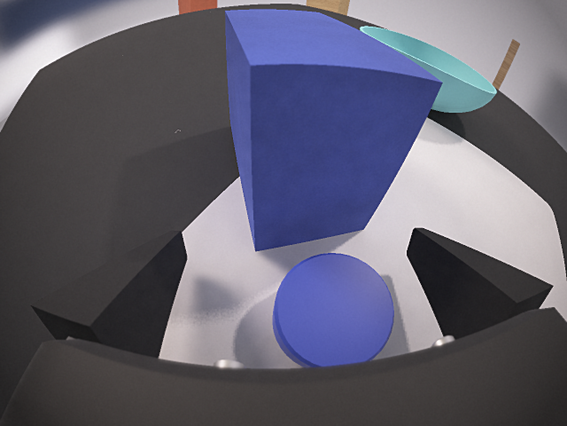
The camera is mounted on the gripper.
the block at (317, 122) depth value (mm):
58
the bowl at (452, 87) depth value (mm):
155
the point at (542, 160) depth value (mm):
227
the point at (328, 264) depth value (mm):
84
